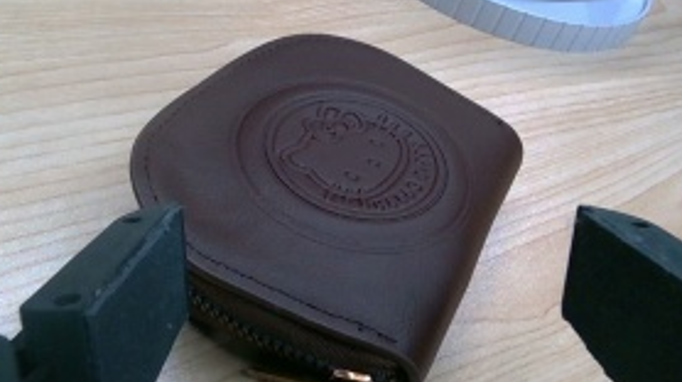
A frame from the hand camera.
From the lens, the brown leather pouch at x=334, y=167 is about 13.5 centimetres away.
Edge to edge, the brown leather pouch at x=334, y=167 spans 8.5 centimetres.
